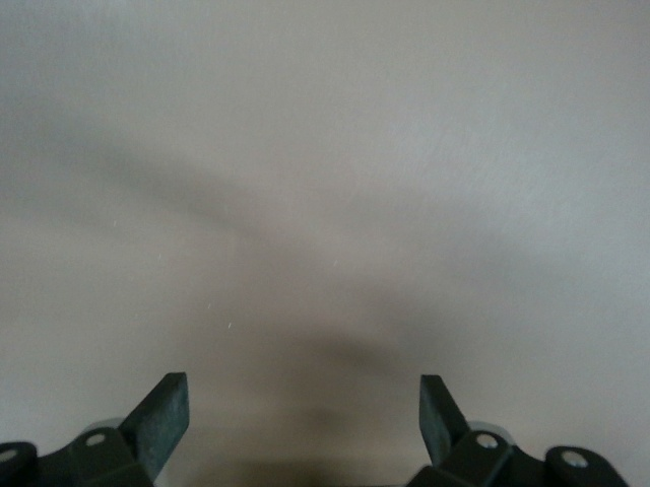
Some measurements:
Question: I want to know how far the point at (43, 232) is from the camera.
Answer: ~12.1 in

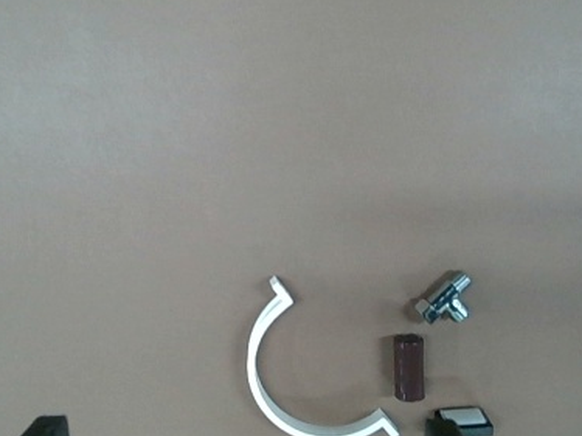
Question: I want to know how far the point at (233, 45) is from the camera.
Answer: ~22.2 in

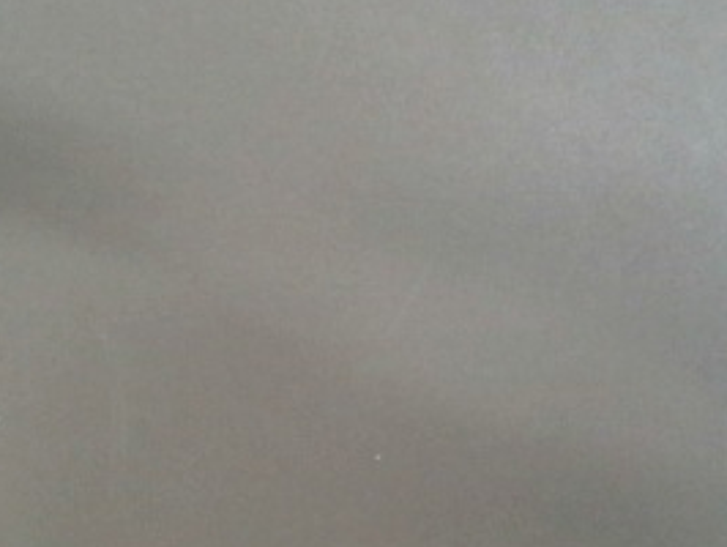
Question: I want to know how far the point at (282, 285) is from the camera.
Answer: ~14.0 in

